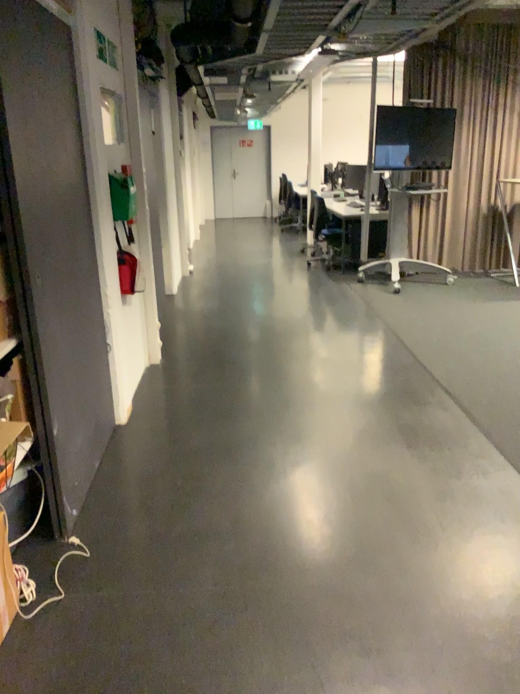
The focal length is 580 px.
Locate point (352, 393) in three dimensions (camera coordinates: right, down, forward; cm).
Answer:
(60, 35, 376)

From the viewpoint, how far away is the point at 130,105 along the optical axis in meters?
3.52

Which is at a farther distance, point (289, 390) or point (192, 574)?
point (289, 390)

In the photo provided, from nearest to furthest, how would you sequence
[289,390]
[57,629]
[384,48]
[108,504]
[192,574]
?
1. [57,629]
2. [192,574]
3. [108,504]
4. [289,390]
5. [384,48]

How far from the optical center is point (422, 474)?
2.78 meters

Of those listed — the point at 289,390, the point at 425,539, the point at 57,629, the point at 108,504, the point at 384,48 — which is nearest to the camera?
the point at 57,629

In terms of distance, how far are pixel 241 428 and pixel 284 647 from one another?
1.55m

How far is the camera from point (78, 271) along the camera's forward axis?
255 centimetres

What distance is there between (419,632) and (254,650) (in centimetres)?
54

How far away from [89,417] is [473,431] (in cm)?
205

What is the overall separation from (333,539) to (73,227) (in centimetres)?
169

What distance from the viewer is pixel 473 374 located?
13.1ft

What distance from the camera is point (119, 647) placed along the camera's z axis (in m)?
1.83

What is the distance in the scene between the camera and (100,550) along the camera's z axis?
2287 millimetres

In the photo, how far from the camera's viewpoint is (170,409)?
11.7 ft

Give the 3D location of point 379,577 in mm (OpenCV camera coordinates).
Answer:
(439, 869, 2115)

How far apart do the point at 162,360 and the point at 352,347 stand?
1.50m

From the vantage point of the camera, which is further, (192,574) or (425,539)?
(425,539)

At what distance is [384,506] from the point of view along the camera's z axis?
2.53 metres

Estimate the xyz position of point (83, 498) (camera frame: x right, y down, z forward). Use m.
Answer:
(-0.78, 0.71, 2.59)

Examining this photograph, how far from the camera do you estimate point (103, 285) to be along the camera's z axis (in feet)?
9.73

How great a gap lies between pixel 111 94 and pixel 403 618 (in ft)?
9.38

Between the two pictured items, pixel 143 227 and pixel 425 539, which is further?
pixel 143 227
